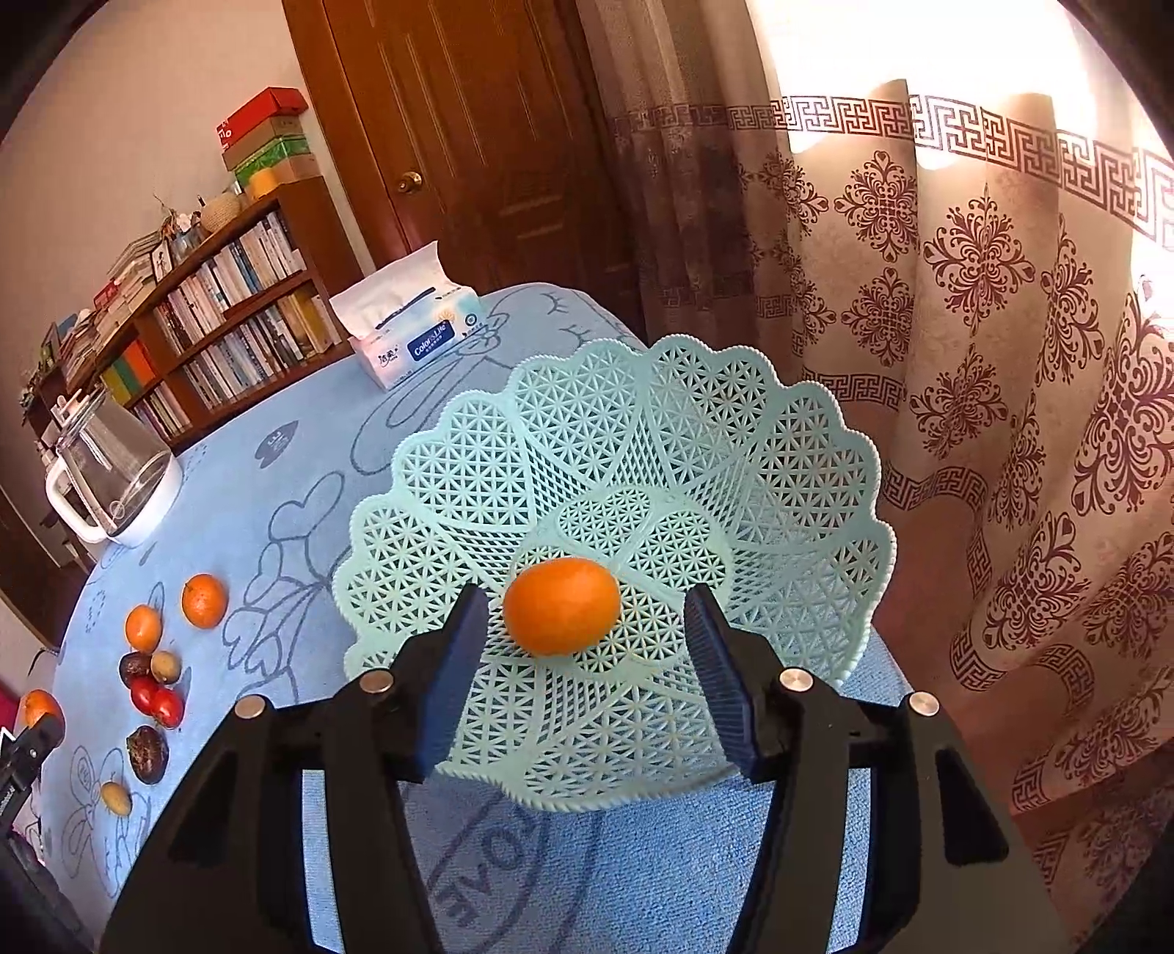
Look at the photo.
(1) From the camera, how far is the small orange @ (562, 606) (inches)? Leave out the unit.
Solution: 6.0
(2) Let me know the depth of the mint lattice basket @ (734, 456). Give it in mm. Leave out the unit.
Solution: 212
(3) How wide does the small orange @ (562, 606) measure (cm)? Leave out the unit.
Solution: 4.4
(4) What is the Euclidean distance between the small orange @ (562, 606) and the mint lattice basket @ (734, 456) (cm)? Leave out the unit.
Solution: 11.4
